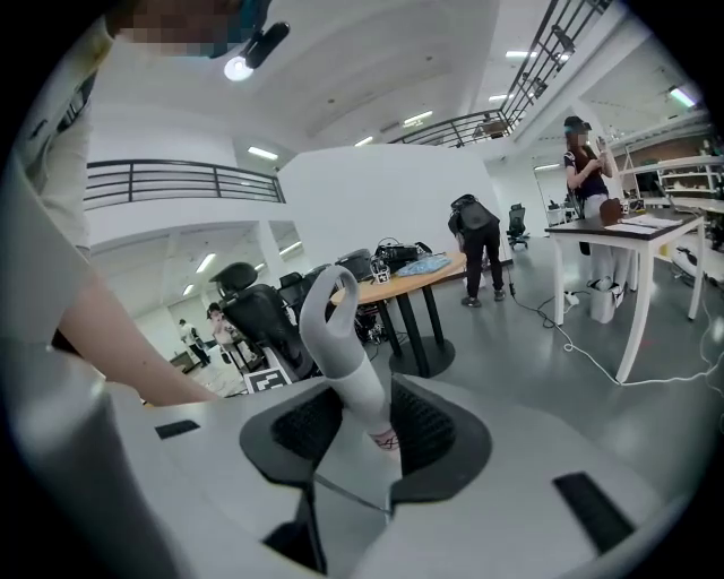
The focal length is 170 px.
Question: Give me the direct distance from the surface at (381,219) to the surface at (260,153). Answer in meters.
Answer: Approximately 4.25 metres.

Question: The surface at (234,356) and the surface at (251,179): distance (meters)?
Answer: Approximately 3.69 metres.

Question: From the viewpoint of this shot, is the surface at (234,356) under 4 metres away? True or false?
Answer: True.

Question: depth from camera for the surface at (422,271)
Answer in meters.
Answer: Approximately 0.89 metres.

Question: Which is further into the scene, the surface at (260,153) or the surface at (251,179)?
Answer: The surface at (260,153).

